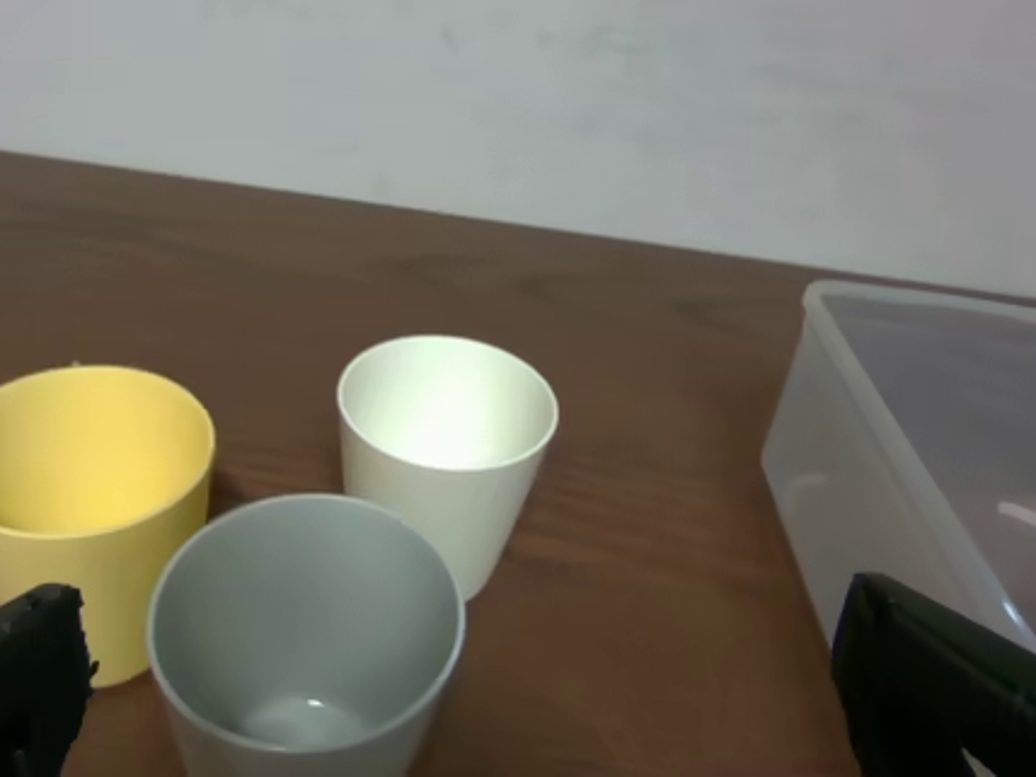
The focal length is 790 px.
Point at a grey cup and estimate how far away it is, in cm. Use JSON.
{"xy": [308, 620], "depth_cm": 24.3}
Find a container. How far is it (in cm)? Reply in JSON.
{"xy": [991, 446], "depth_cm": 38.3}
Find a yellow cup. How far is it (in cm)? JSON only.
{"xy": [71, 461], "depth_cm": 26.9}
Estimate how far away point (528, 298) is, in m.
0.52
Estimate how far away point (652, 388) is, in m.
0.45
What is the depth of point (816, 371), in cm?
32.4
